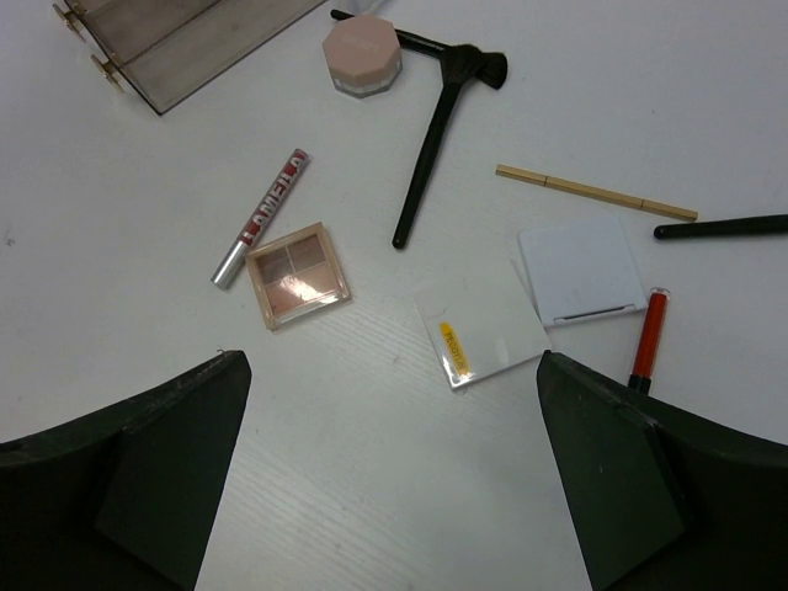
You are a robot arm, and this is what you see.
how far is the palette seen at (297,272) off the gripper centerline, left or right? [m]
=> 0.073 m to the left.
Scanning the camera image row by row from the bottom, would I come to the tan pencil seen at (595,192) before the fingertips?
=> Nope.
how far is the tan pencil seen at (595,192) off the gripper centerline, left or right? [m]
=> 0.156 m to the right.
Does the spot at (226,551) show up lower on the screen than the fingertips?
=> Yep.
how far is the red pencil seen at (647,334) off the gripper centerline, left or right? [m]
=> 0.175 m to the right.
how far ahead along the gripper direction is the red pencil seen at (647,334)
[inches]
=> About 4.5 in along the axis.
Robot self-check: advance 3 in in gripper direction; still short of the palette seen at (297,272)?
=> yep
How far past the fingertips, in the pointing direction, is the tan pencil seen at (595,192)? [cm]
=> Estimated 22.1 cm.
